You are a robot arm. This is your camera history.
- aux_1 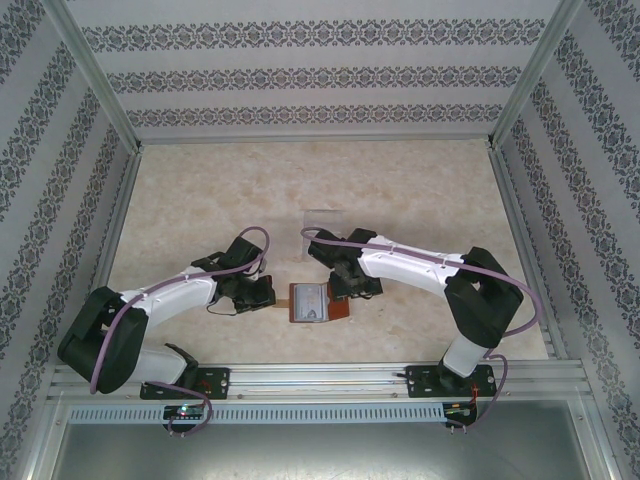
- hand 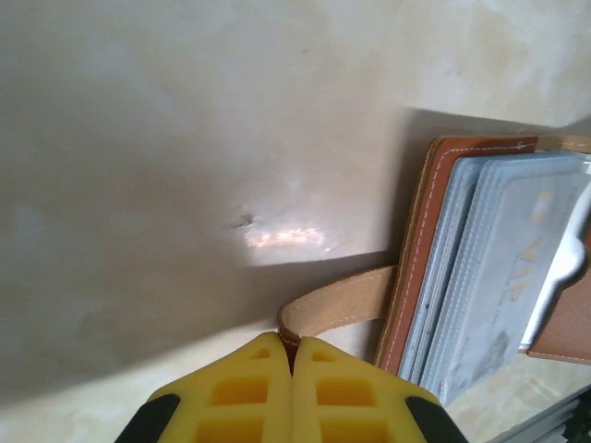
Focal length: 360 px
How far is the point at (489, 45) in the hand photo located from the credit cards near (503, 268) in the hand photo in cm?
That's roughly 7 centimeters.
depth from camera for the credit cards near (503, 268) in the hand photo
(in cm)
It's 12 centimeters away.
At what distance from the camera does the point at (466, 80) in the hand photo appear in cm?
Roughly 11 centimeters.
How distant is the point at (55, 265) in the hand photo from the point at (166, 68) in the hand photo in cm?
Roughly 5 centimeters.
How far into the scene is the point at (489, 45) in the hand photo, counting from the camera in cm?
Roughly 11 centimeters from the viewpoint.
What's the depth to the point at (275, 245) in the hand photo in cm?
About 10 centimeters.
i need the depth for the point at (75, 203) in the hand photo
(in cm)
I'd say 7 centimeters.
